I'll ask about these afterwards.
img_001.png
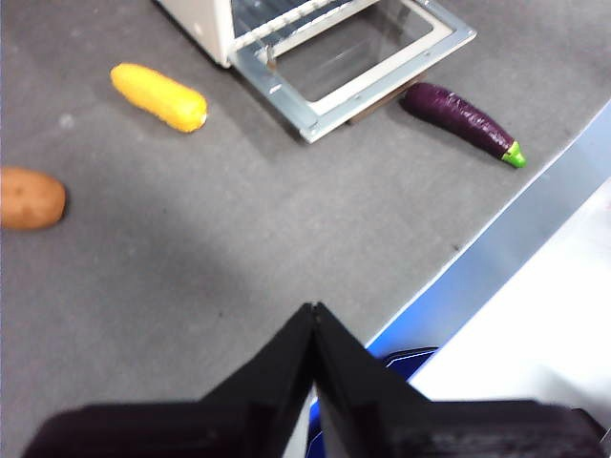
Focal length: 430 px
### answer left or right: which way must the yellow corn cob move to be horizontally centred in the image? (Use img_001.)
Right

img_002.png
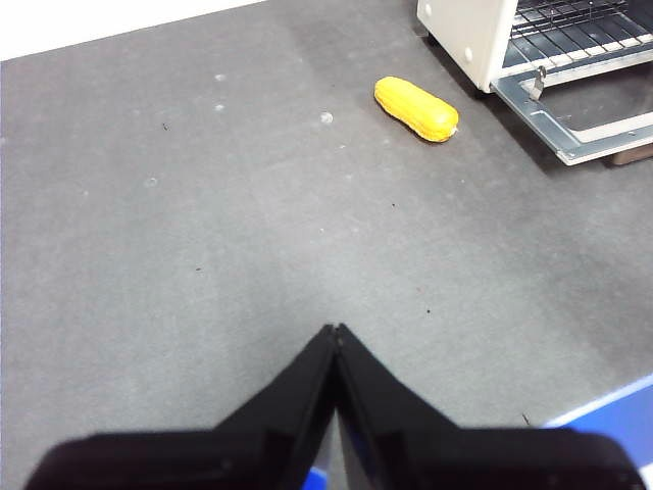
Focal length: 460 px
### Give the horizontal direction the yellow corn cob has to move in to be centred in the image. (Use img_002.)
Left

